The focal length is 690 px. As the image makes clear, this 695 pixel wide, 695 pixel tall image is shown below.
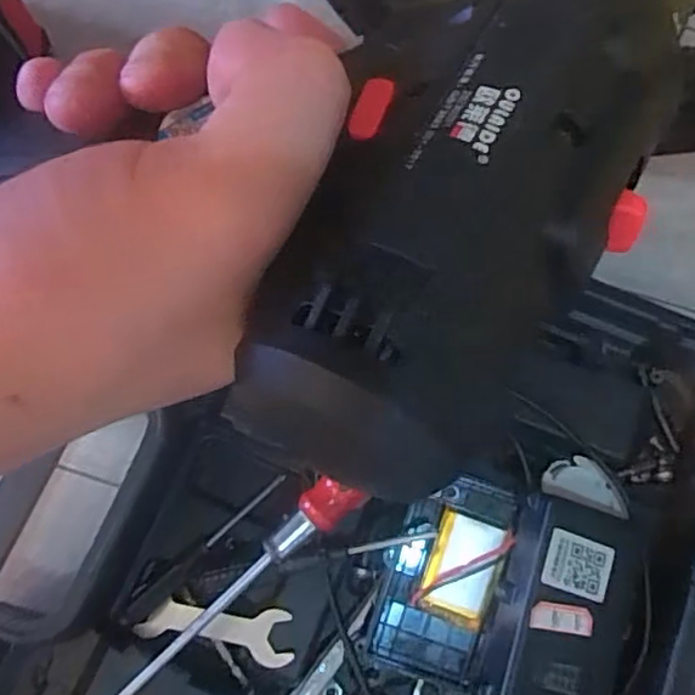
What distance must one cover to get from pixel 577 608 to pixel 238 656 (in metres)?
0.163

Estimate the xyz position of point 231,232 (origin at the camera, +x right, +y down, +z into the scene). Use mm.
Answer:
(-20, -20, 118)

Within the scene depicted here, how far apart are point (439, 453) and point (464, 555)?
0.174 feet

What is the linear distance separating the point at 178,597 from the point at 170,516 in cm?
4.1

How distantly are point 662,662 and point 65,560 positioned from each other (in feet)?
0.994

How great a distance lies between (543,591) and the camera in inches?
12.46

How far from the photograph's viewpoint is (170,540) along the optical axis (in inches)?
14.23

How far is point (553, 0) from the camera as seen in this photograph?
0.459 ft

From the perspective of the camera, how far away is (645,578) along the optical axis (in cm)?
34.3

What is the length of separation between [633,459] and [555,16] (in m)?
0.261

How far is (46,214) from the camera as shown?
111mm

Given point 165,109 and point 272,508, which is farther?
point 272,508

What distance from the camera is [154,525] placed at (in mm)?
363

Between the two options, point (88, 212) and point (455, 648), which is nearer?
point (88, 212)

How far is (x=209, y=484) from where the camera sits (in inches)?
14.69

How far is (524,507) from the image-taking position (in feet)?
1.097

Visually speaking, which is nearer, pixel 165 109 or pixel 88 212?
pixel 88 212

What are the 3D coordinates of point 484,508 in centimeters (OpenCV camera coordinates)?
(6.8, 8.0, 34.7)

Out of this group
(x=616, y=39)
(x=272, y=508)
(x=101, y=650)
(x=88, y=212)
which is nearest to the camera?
(x=88, y=212)

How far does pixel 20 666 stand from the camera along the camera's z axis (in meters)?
0.338

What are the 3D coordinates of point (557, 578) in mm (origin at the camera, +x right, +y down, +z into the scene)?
(95, 105, 318)

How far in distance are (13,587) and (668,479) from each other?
1.097ft

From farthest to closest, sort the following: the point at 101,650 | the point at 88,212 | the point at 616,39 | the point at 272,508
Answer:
the point at 272,508 > the point at 101,650 > the point at 616,39 > the point at 88,212
